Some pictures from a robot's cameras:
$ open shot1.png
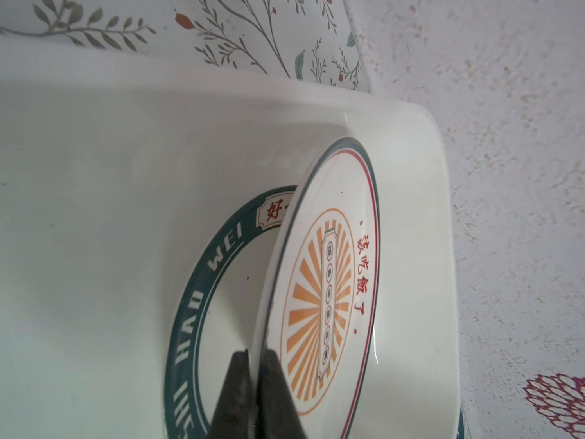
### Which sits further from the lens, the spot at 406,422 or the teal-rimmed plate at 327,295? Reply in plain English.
Given the teal-rimmed plate at 327,295 and the spot at 406,422, the farther one from the lens is the spot at 406,422.

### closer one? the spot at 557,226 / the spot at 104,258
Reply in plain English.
Between the spot at 557,226 and the spot at 104,258, the lens is nearest to the spot at 104,258.

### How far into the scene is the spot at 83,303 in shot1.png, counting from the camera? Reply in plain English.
Along the camera's viewing axis, the spot at 83,303 in shot1.png is 97 millimetres out.

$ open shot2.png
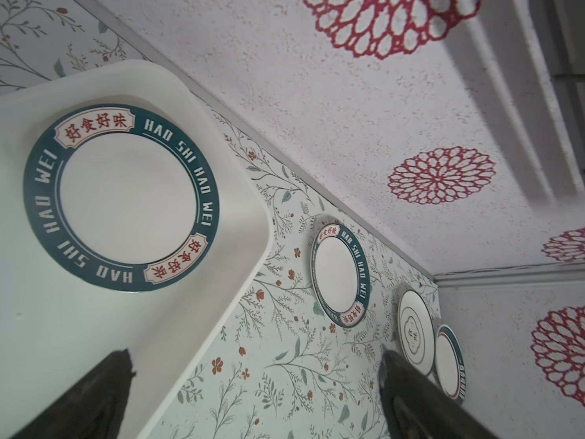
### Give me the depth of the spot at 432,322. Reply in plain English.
The scene depth at the spot at 432,322 is 751 millimetres.

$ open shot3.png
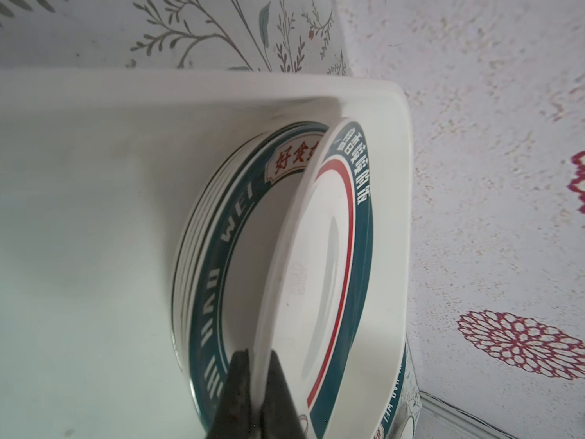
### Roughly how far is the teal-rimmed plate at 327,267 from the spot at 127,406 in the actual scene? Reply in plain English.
The straight-line distance between the teal-rimmed plate at 327,267 and the spot at 127,406 is 133 millimetres.

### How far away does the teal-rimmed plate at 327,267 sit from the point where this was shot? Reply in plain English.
The scene depth at the teal-rimmed plate at 327,267 is 179 millimetres.

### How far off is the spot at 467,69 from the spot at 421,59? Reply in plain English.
Measured in 3D, the distance from the spot at 421,59 to the spot at 467,69 is 39 millimetres.

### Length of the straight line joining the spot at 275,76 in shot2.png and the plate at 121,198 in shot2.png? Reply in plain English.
A string stretched from the spot at 275,76 in shot2.png to the plate at 121,198 in shot2.png would measure 278 millimetres.

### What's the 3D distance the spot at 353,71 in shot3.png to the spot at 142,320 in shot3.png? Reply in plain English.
Between the spot at 353,71 in shot3.png and the spot at 142,320 in shot3.png, the distance is 295 millimetres.

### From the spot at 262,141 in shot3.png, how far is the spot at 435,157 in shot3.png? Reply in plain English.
The estimated distance from the spot at 435,157 in shot3.png to the spot at 262,141 in shot3.png is 289 millimetres.

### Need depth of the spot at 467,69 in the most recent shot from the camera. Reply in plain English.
The camera's distance to the spot at 467,69 in the most recent shot comes out to 267 millimetres.

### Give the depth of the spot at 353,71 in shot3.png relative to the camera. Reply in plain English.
From where the picture was taken, the spot at 353,71 in shot3.png is about 292 millimetres away.

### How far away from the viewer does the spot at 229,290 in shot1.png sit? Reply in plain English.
Measured from the camera, the spot at 229,290 in shot1.png is 153 millimetres away.

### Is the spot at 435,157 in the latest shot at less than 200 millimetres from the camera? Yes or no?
no

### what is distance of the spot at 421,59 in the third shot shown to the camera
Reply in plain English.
The scene depth at the spot at 421,59 in the third shot shown is 276 millimetres.

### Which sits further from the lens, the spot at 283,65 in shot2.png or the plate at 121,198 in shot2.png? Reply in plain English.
From the camera's viewpoint, the farther of the plate at 121,198 in shot2.png and the spot at 283,65 in shot2.png is the spot at 283,65 in shot2.png.

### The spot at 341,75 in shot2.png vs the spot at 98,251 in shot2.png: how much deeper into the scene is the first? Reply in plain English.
The distance from the camera to the spot at 341,75 in shot2.png exceeds that to the spot at 98,251 in shot2.png by 173 millimetres.

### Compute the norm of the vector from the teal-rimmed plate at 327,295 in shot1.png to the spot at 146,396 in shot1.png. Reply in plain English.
In the real scene, the teal-rimmed plate at 327,295 in shot1.png and the spot at 146,396 in shot1.png are separated by 108 millimetres, point to point.

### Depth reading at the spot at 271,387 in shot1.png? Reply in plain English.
The spot at 271,387 in shot1.png appears at a camera distance of 73 millimetres.

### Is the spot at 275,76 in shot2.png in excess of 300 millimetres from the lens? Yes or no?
yes

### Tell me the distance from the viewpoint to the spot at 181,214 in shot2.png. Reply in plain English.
Measured from the camera, the spot at 181,214 in shot2.png is 287 millimetres away.

